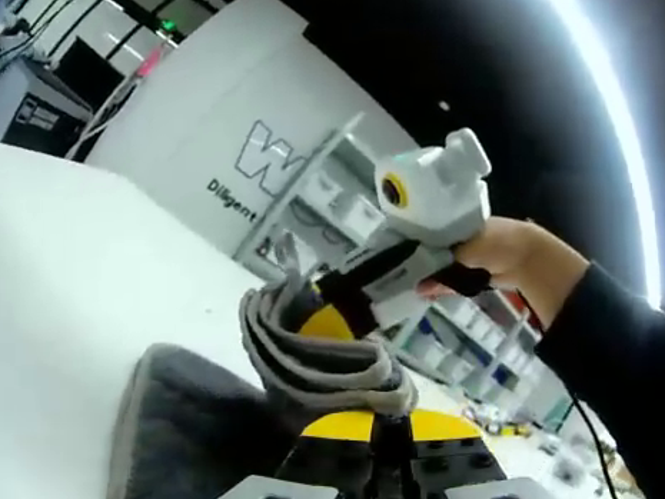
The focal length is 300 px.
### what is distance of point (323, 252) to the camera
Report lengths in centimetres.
285.0 centimetres

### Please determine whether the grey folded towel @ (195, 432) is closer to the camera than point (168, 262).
yes

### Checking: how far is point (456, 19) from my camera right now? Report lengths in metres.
1.614 metres

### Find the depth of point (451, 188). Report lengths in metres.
0.201 metres

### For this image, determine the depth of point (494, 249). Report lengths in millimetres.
220 millimetres

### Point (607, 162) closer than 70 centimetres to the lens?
no

